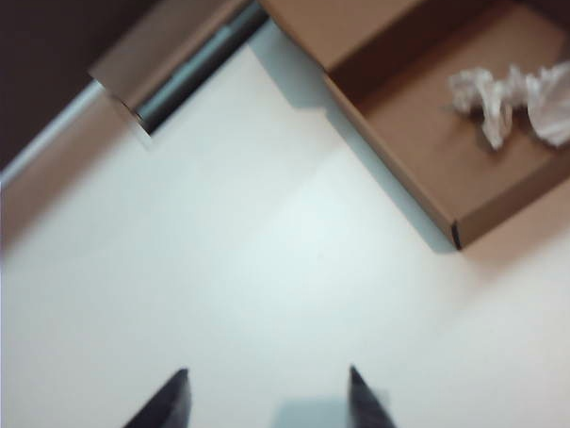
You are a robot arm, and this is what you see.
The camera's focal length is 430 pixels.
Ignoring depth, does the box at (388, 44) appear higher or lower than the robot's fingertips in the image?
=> Higher.
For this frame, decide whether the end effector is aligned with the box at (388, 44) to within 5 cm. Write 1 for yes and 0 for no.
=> 0
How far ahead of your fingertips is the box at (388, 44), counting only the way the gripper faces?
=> 35.2 cm.
